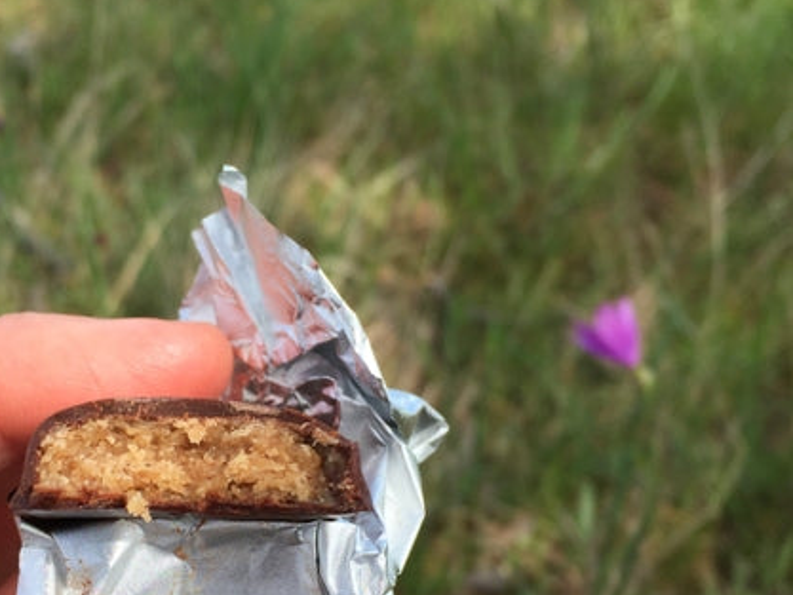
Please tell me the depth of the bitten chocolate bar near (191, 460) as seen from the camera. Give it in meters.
0.161 meters
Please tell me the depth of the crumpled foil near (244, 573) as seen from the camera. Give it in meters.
0.163 meters
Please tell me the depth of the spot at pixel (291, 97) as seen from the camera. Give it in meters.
0.306 meters
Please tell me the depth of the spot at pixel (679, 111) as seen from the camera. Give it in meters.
0.306 meters
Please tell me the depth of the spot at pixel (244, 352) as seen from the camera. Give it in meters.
0.190 meters
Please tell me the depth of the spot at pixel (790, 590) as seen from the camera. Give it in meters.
0.233 meters
